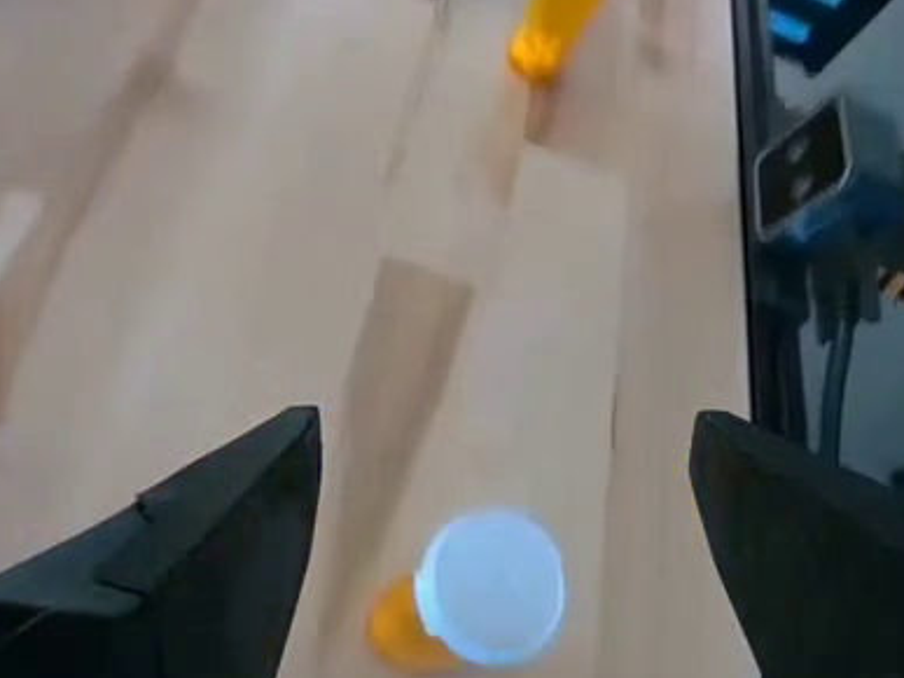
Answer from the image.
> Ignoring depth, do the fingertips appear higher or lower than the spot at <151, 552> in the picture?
higher
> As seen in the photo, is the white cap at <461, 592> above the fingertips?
no
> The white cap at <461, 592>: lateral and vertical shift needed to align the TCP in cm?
left by 0.9 and down by 3.8
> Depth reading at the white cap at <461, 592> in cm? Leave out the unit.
13.6
